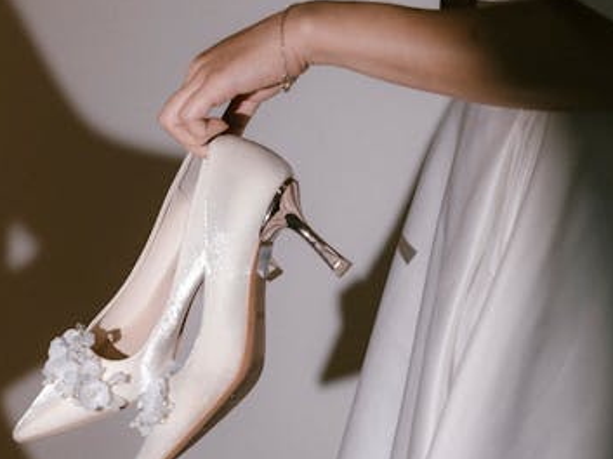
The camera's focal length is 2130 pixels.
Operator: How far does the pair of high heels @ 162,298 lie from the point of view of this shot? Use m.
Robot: 1.474 meters
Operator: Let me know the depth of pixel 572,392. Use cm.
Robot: 120.9 centimeters
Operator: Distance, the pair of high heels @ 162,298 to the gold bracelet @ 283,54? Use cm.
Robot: 24.8 centimeters
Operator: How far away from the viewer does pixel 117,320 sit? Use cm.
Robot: 146.4 centimeters
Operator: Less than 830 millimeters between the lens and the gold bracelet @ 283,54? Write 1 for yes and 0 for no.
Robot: 0
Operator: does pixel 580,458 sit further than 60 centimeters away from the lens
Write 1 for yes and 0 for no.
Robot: 1
